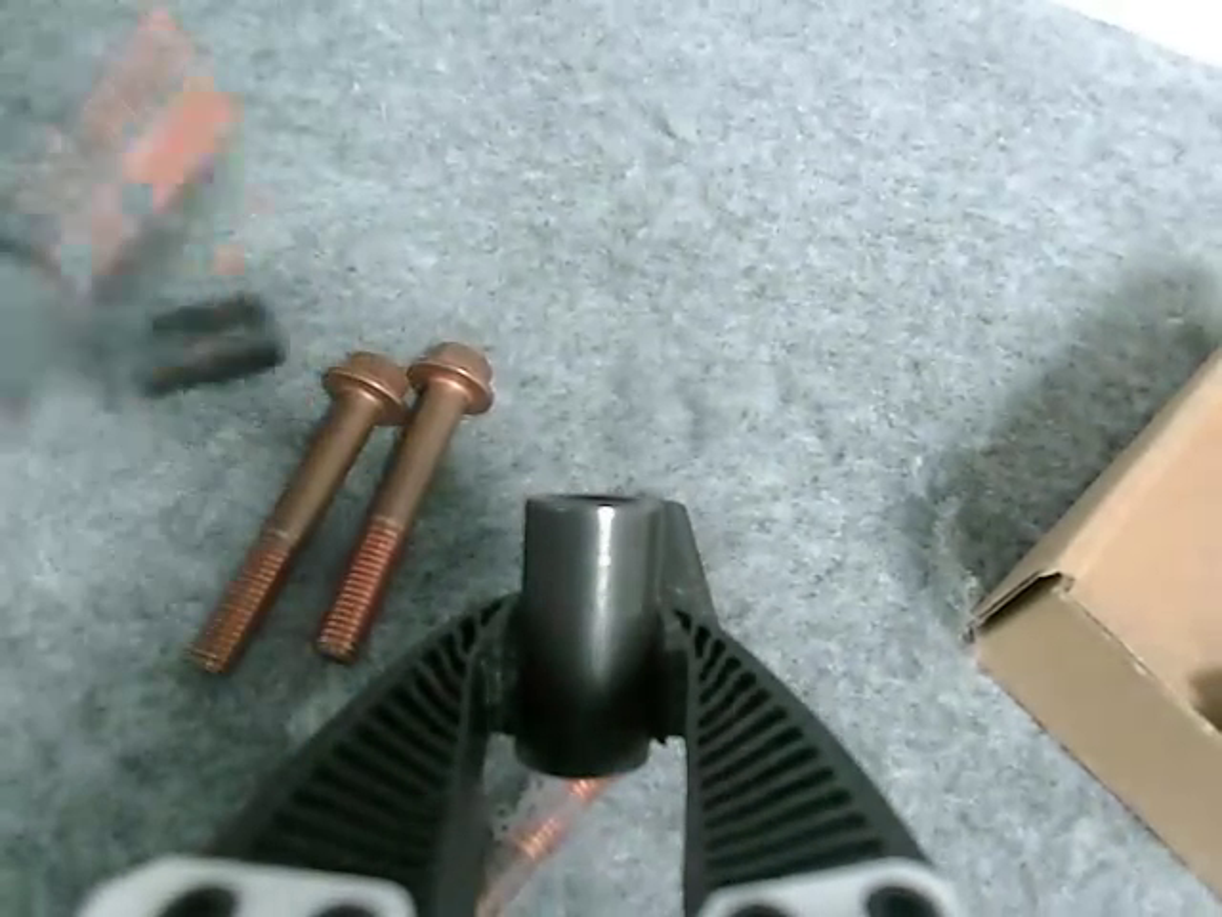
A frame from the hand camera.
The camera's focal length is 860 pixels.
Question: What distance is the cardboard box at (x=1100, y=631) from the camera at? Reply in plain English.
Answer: The range from the camera to the cardboard box at (x=1100, y=631) is 15.6 cm.

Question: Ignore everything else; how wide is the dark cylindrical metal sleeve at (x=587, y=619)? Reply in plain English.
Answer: Width-wise, the dark cylindrical metal sleeve at (x=587, y=619) comes in at 1.9 cm.

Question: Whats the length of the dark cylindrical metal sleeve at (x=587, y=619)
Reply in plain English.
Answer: Physically, the dark cylindrical metal sleeve at (x=587, y=619) is about 3.6 cm in length.

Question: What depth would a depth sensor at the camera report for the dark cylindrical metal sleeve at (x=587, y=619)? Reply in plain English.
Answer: The dark cylindrical metal sleeve at (x=587, y=619) has a depth from the camera of 11.1 cm.

